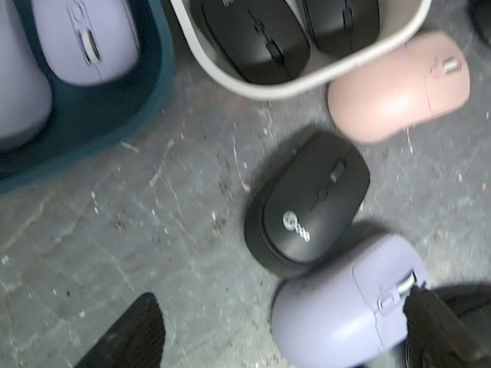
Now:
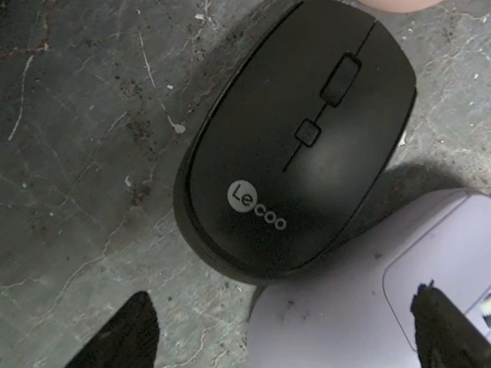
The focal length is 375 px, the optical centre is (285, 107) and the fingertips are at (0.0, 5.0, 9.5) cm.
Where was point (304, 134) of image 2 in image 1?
[320, 193]
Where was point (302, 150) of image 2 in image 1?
[319, 201]
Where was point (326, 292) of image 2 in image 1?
[324, 278]
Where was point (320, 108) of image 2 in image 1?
[327, 182]
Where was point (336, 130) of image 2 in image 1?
[334, 193]
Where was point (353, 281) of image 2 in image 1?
[337, 272]
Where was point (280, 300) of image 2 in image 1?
[298, 284]
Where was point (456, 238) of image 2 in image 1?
[387, 254]
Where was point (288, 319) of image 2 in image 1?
[302, 294]
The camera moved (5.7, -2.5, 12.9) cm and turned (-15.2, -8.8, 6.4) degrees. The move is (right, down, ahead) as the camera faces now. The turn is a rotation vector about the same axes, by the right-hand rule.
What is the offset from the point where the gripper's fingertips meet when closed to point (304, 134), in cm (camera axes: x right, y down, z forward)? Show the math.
In image 1: (320, 193)
Lens distortion: small
Without the rotation = (320, 193) rotated by (15.2, 8.8, -6.4) degrees = (382, 85)
Disparity in x = 382 - 304 = 78 px
Pixels from centre = 382 - 285 = 97 px
Depth = (focal length * move right - pixels from centre * move ahead) / disparity = (375 * 5.7 - 97 * 12.9) / 78 = (2137.5 - 1251.3) / 78 = 886.2 / 78 = 11.4 cm
Right of the camera = (x - centre x) * depth / focal length = (304 - 285) * 11.4 / 375 = 0.6 cm
Down from the camera = (y - centre y) * depth / focal length = (134 - 107) * 11.4 / 375 = 0.8 cm
Offset = (right, down, depth) - fingertips = (0.6, 0.8, 11.4) - (0.0, 5.0, 9.5) = (0.6, -4.2, 1.9) cm
If I closed now, would that point be between the fingertips? no
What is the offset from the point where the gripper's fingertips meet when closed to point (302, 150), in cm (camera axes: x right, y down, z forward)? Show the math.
In image 1: (319, 201)
Lens distortion: small
Without the rotation = (319, 201) rotated by (15.2, 8.8, -6.4) degrees = (382, 93)
Disparity in x = 382 - 302 = 80 px
Pixels from centre = 382 - 285 = 97 px
Depth = (focal length * move right - pixels from centre * move ahead) / disparity = (375 * 5.7 - 97 * 12.9) / 80 = (2137.5 - 1251.3) / 80 = 886.2 / 80 = 11.1 cm
Right of the camera = (x - centre x) * depth / focal length = (302 - 285) * 11.1 / 375 = 0.5 cm
Down from the camera = (y - centre y) * depth / focal length = (150 - 107) * 11.1 / 375 = 1.3 cm
Offset = (right, down, depth) - fingertips = (0.5, 1.3, 11.1) - (0.0, 5.0, 9.5) = (0.5, -3.7, 1.6) cm
If I closed now, would that point be between the fingertips? no
